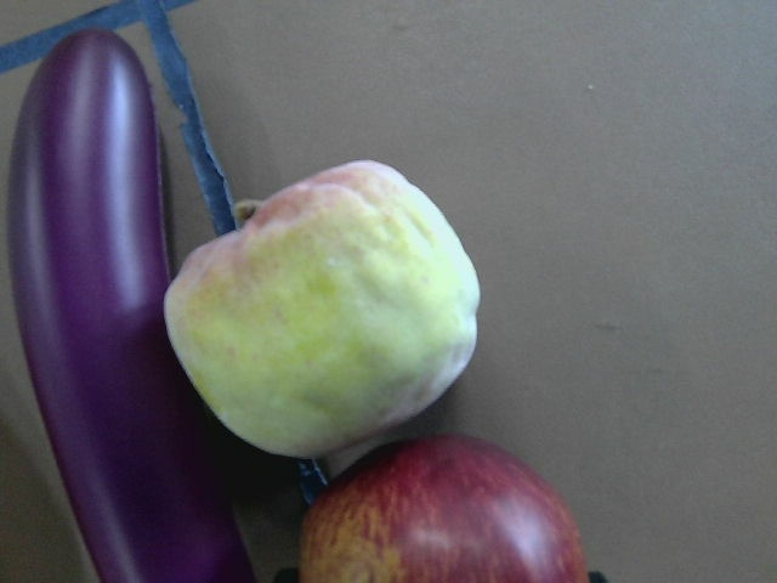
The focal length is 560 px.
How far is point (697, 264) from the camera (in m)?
0.187
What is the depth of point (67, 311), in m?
0.153
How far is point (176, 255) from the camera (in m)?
0.192
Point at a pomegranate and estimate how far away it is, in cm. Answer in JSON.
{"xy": [443, 516], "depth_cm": 12.1}
